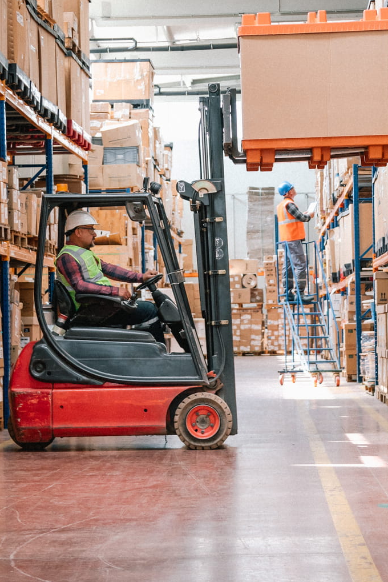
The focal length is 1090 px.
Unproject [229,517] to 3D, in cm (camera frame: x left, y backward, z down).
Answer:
(-18, -577, 119)

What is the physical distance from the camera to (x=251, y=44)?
23.7 ft

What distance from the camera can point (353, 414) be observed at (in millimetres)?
11689

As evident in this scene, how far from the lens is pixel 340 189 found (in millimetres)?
17665

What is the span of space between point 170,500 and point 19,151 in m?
9.19

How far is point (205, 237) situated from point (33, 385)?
1.82 m

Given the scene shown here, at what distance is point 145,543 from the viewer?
5.16 meters

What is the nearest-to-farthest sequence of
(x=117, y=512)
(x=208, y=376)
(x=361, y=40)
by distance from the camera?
(x=117, y=512) → (x=361, y=40) → (x=208, y=376)

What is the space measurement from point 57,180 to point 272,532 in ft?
33.3

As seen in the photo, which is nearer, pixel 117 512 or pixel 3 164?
pixel 117 512

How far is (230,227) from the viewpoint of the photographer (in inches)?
1343

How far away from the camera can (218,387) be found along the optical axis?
8801 millimetres

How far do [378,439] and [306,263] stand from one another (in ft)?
32.1

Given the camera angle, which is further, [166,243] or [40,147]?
[40,147]

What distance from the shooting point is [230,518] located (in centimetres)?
573

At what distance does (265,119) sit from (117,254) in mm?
9024

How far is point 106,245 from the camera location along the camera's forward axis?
53.6 ft

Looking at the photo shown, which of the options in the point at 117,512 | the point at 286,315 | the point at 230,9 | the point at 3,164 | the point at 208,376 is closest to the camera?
the point at 117,512

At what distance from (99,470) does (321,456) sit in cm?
168

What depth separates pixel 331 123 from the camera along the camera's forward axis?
23.8 feet

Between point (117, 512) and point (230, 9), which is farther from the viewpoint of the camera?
point (230, 9)

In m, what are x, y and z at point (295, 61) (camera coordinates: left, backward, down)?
(-0.68, -7.24, -1.53)

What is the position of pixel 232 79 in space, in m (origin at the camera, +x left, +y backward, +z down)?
(-1.10, -30.94, -6.02)
